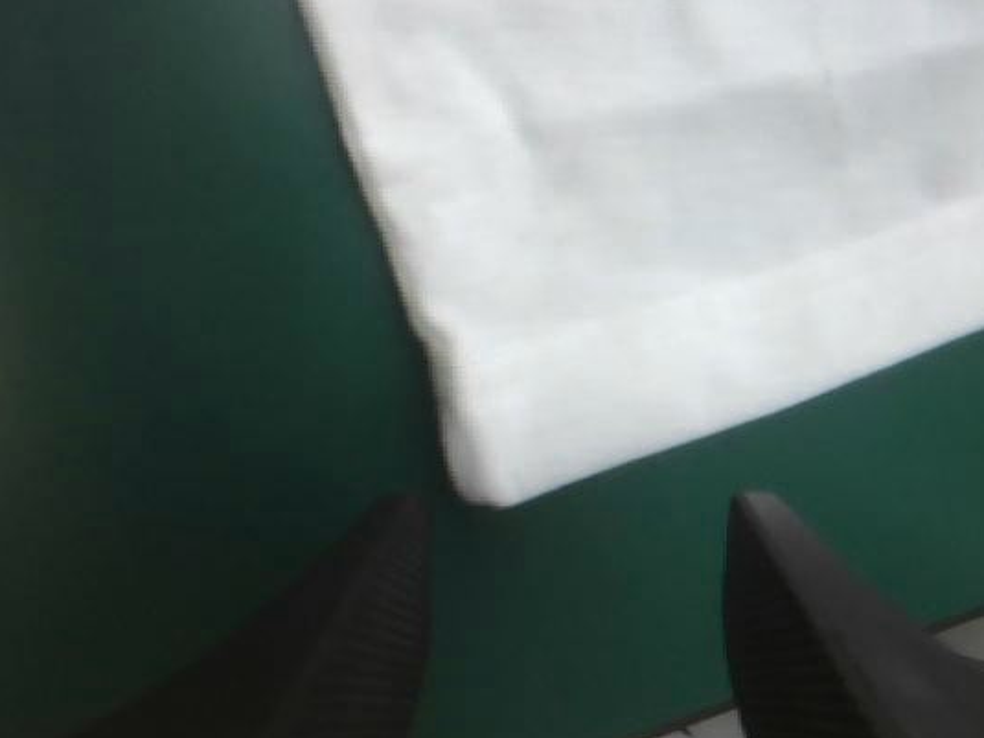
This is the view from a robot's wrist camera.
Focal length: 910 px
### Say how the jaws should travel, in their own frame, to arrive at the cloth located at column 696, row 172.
1.9 centimetres to the right, then 4.1 centimetres up, then 4.8 centimetres forward

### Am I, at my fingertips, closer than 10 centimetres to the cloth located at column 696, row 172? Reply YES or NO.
YES

